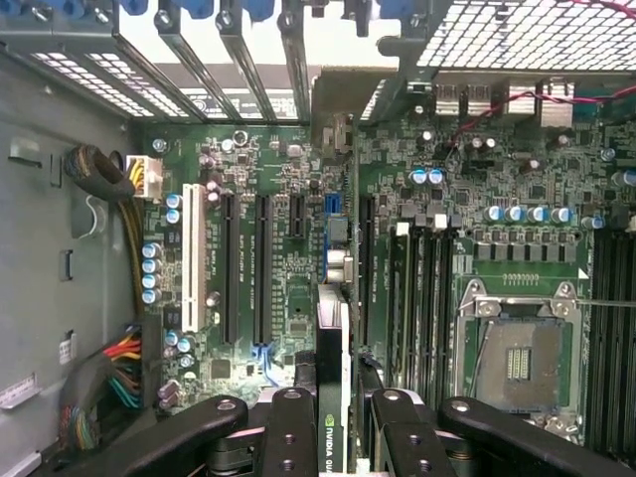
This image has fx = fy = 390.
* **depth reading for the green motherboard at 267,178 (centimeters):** 23.7
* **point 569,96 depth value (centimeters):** 20.4
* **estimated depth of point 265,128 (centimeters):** 23.6
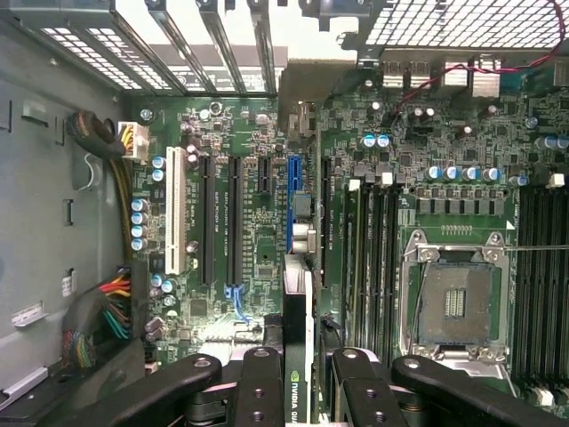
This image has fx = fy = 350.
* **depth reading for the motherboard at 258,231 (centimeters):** 24.8
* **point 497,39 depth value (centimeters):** 19.6
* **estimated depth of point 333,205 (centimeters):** 24.7
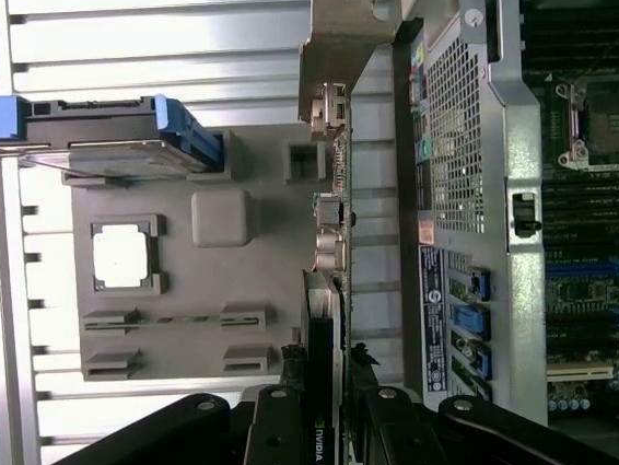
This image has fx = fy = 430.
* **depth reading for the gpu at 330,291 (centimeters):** 14.0
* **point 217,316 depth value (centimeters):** 34.4
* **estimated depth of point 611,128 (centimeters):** 34.1
